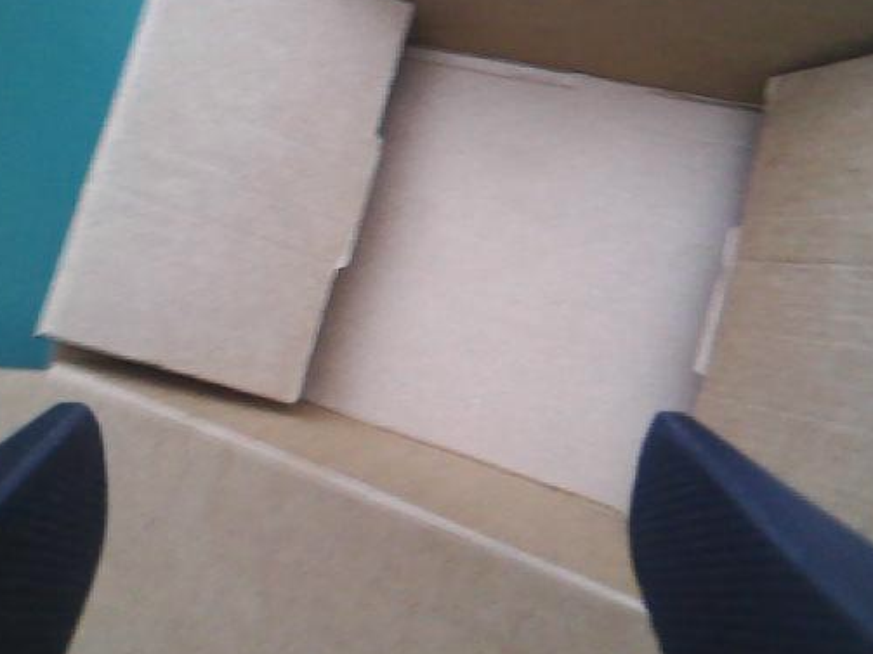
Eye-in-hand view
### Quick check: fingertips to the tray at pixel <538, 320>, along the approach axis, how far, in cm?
23.2

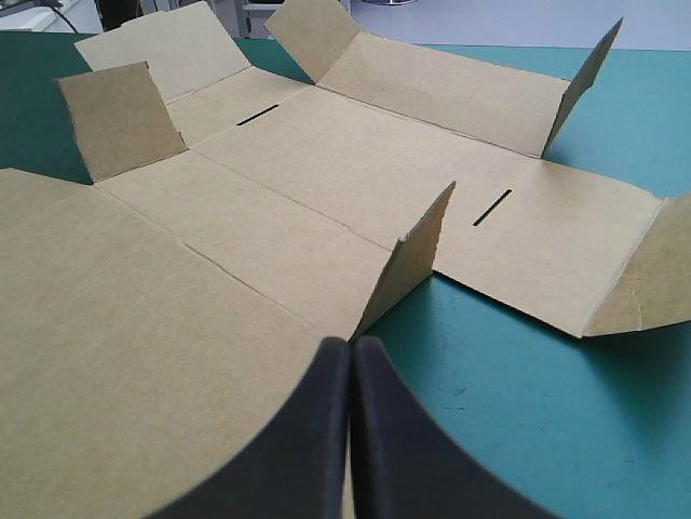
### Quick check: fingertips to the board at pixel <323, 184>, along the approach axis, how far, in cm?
35.0

